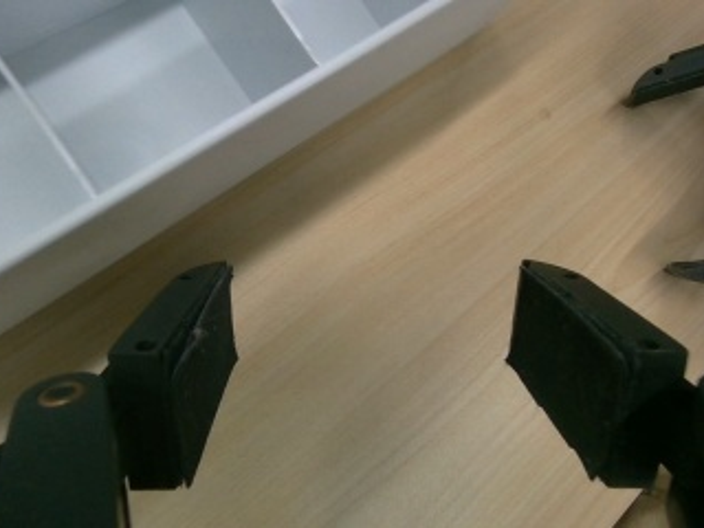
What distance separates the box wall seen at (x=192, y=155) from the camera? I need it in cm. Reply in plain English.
The depth of the box wall seen at (x=192, y=155) is 8.2cm.
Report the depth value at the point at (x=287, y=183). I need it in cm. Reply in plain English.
Along the camera's viewing axis, the point at (x=287, y=183) is 17.0cm out.
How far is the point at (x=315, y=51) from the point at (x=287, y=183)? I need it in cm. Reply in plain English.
A straight line from the point at (x=315, y=51) to the point at (x=287, y=183) would be 5.2cm long.
